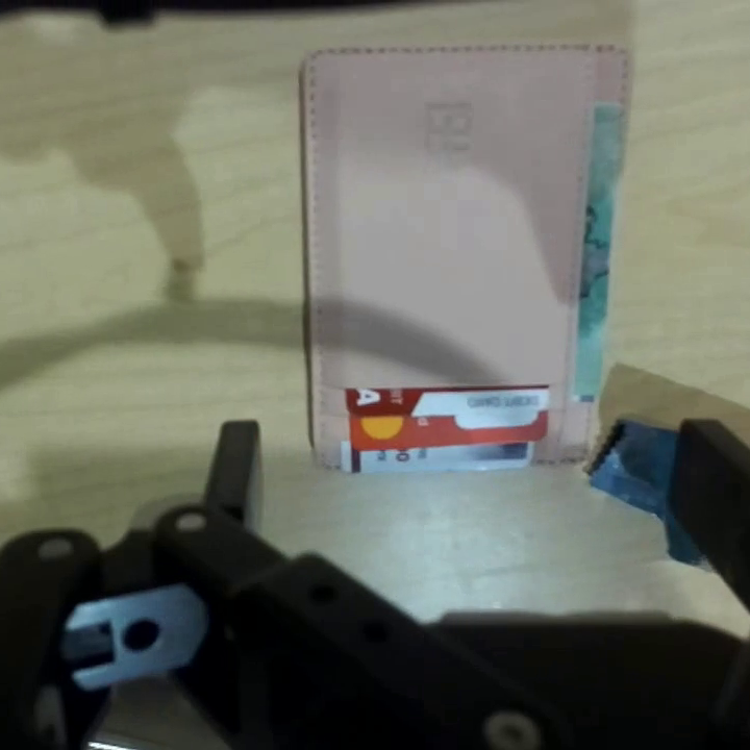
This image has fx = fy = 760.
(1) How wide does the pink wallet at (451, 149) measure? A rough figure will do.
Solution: Roughly 8 centimeters
